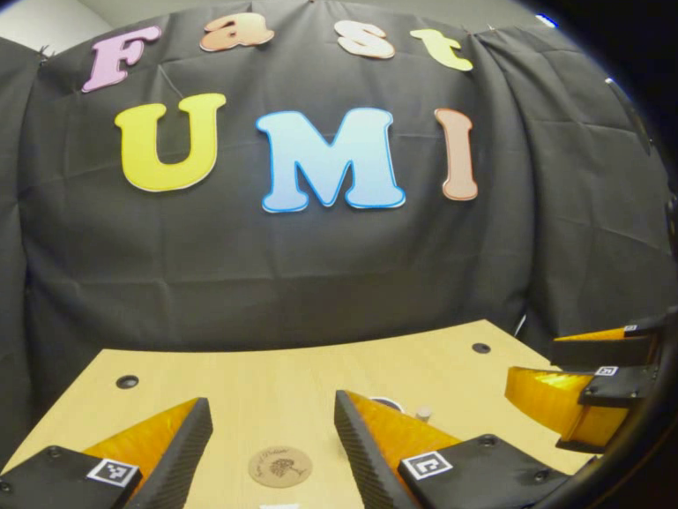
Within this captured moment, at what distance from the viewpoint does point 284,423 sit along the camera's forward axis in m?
0.386

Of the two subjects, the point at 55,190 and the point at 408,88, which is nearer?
the point at 55,190

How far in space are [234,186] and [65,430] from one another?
87.9 centimetres

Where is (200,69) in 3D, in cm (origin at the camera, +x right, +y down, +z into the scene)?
(-47.2, -85.4, 77.7)

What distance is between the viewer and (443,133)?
978 mm

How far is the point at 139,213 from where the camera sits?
741 millimetres

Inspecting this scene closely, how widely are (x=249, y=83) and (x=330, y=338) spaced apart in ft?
3.579

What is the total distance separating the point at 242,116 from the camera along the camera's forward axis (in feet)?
2.713

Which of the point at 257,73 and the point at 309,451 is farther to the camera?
the point at 257,73

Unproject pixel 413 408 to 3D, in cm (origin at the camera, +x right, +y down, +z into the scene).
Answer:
(15.7, 31.2, 43.4)

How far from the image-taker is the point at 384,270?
37.53 inches

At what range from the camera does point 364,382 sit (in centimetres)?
52.2

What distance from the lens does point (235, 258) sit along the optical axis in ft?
2.738

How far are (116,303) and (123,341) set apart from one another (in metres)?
0.163

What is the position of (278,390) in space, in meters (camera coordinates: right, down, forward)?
(-0.104, 0.300, 0.477)

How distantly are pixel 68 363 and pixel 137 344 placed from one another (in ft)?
1.308

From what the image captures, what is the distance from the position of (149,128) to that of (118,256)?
0.542 meters

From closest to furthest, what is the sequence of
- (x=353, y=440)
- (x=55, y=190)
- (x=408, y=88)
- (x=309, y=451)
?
1. (x=353, y=440)
2. (x=309, y=451)
3. (x=55, y=190)
4. (x=408, y=88)

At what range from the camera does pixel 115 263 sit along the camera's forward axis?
0.718 metres

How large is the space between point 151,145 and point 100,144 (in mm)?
232

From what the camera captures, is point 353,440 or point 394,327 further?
point 394,327

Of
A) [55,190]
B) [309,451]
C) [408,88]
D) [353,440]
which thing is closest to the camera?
[353,440]

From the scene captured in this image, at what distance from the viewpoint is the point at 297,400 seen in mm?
455
